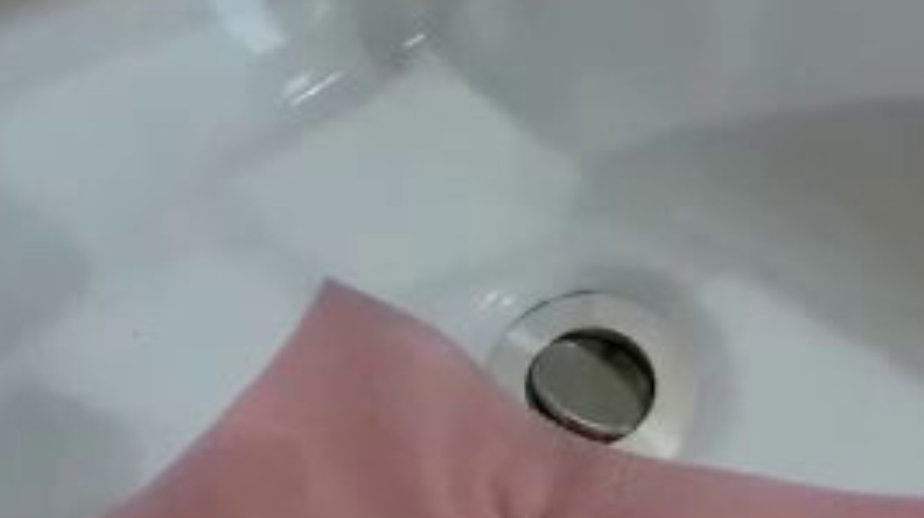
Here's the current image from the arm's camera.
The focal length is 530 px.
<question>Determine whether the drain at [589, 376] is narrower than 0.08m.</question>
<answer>yes</answer>
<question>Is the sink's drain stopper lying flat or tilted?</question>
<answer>Tilted</answer>
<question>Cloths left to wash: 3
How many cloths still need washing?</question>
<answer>There are 3 cloths left to wash.</answer>
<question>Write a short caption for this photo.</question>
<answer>A piece of fabric lies in a white sink beside a metal drain.</answer>
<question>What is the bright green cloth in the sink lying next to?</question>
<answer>The cloth is pink, not green; it's next to the drain.</answer>
